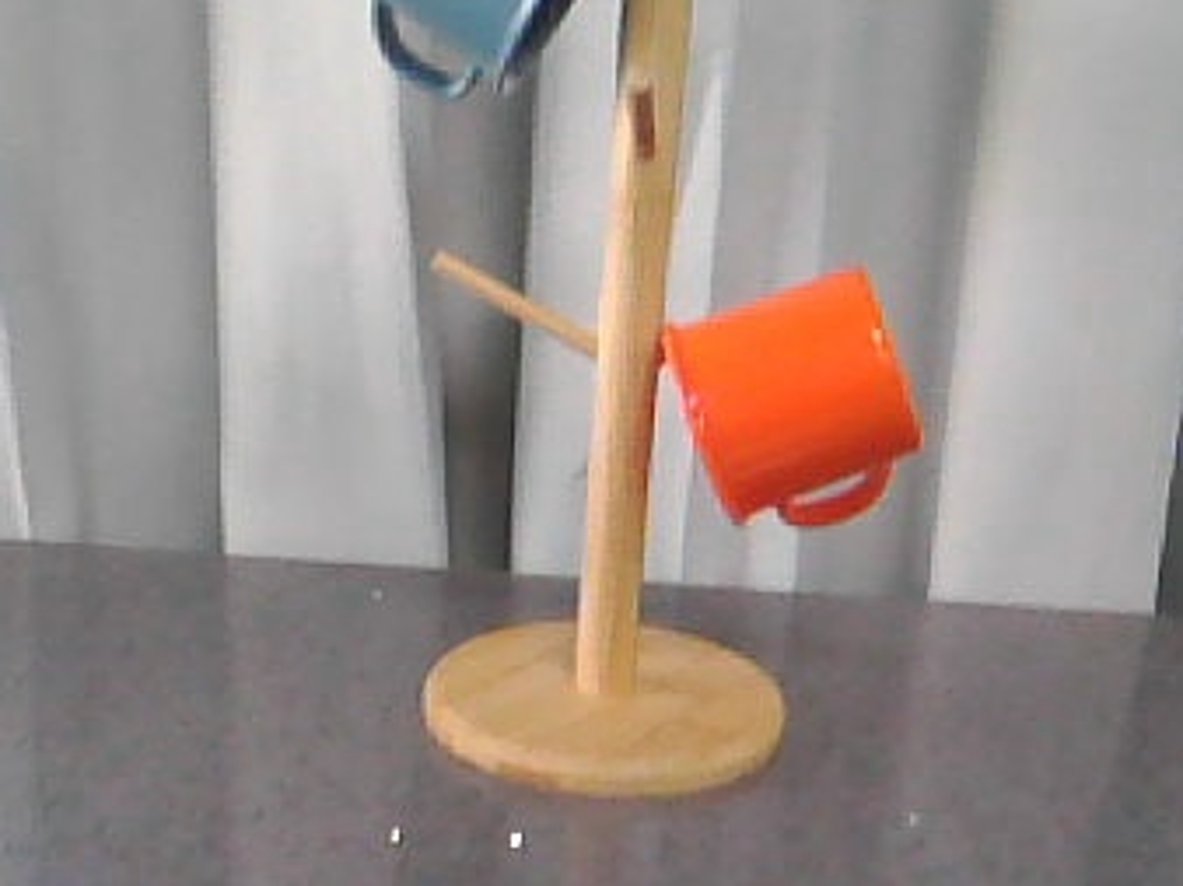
Operator: Ranked by vertical place in the image, with rank 1 nearest the top edge, which of the wooden mug tree or the orange mug has the higher-numbered rank?
Robot: The wooden mug tree.
Operator: Suppose the image is mirrored so that its top and bottom trade places. Is the orange mug then on the left or right side?
Robot: Right.
